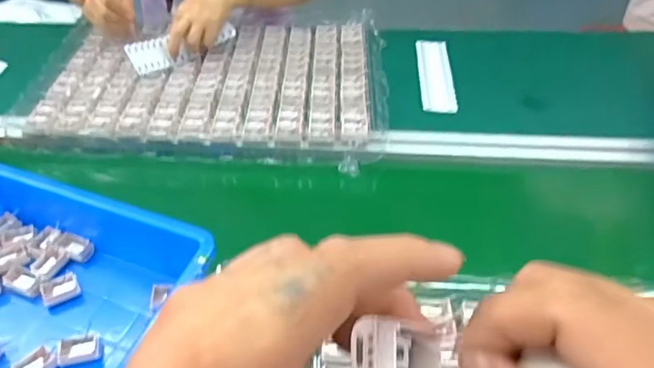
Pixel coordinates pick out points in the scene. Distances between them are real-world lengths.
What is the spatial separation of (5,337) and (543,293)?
468mm

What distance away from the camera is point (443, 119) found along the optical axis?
2.689 feet

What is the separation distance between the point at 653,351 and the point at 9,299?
517 millimetres

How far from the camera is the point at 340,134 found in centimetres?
67.9

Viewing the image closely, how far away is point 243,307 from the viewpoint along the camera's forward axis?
146 mm

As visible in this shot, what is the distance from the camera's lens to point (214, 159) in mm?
644

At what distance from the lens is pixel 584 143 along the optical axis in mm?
636

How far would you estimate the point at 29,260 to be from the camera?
49.8 centimetres

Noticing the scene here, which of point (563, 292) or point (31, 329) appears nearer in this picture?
point (563, 292)

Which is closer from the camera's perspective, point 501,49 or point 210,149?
point 210,149

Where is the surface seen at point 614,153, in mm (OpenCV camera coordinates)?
(312, -33, 619)

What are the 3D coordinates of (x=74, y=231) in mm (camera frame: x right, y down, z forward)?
(-268, 50, 530)

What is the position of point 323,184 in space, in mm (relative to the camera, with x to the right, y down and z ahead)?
(-7, 1, 692)

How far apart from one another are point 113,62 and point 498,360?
758 millimetres

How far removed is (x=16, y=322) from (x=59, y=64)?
1.487 ft

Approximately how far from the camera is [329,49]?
83.8cm

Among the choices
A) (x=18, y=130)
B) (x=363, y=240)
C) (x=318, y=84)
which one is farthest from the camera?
(x=318, y=84)

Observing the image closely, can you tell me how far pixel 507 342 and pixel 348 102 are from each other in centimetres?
58.0

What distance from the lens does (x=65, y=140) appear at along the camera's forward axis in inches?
25.68

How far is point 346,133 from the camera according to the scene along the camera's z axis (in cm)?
67.9

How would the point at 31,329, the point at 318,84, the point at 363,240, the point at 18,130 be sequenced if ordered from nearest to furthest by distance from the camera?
1. the point at 363,240
2. the point at 31,329
3. the point at 18,130
4. the point at 318,84

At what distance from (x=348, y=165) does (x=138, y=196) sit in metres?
0.284

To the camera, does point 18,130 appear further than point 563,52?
No
